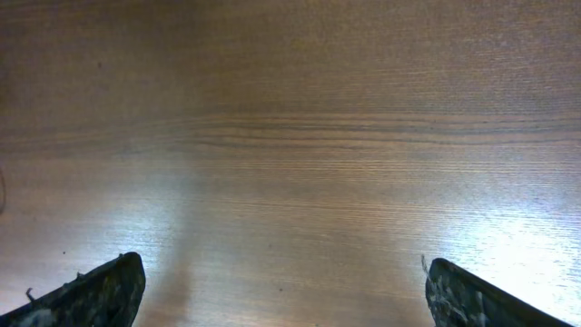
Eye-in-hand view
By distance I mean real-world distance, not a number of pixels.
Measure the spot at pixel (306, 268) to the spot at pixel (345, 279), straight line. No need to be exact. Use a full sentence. The spot at pixel (306, 268) and the spot at pixel (345, 279) are 5 cm apart.
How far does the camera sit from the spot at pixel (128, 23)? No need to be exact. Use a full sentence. The spot at pixel (128, 23) has a depth from the camera of 33 cm.
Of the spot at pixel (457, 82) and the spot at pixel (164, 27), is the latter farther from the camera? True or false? true
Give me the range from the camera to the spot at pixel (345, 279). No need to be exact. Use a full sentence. From where the picture was taken, the spot at pixel (345, 279) is about 35 cm away.
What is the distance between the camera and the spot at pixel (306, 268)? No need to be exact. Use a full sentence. From the viewpoint of this photo, the spot at pixel (306, 268) is 36 cm away.
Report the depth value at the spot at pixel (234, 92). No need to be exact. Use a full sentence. In this image, the depth of the spot at pixel (234, 92) is roughly 32 cm.
